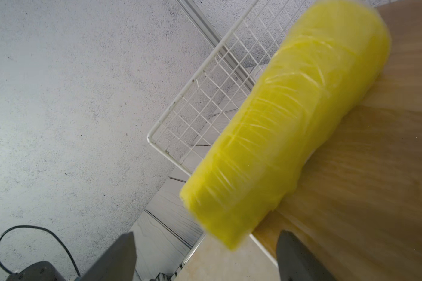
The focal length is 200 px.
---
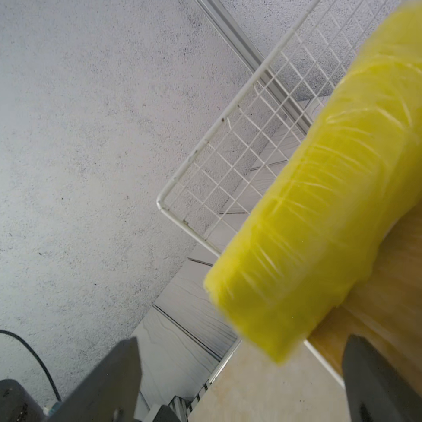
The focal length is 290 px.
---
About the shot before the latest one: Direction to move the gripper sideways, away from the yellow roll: left.
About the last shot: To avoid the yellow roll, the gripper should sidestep left.
